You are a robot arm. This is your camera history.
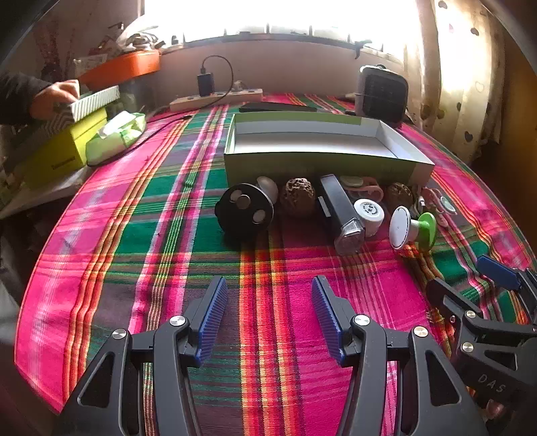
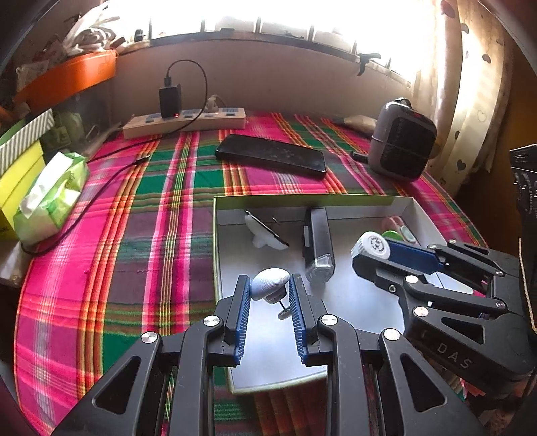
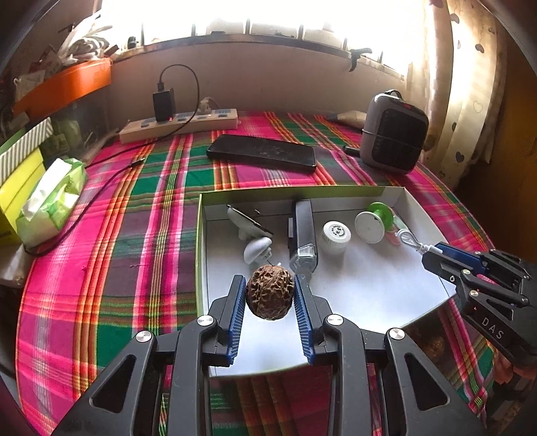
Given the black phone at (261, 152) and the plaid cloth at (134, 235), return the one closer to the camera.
the plaid cloth
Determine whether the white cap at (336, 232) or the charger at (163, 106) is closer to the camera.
the white cap
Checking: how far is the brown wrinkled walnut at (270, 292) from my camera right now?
10.4 cm
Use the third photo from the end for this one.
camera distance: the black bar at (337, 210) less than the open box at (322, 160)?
yes
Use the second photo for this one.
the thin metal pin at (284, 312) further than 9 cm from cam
yes
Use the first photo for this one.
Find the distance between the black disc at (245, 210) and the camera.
14.8 cm
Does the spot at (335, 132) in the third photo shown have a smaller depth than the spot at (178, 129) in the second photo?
no
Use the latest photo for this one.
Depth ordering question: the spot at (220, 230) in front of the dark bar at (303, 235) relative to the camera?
no
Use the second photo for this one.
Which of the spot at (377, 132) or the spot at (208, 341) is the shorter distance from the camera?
the spot at (208, 341)
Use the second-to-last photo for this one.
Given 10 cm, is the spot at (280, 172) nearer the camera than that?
no
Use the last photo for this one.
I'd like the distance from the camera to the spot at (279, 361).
11.7 cm
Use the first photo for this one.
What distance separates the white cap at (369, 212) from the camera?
14.6 cm
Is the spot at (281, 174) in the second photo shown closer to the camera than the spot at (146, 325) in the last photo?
no
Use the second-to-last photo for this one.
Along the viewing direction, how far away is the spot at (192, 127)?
34.1 cm
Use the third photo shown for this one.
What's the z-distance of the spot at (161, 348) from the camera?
6.2 cm
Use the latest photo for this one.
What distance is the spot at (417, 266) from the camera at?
17.8 cm
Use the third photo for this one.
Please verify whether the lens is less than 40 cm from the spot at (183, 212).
yes
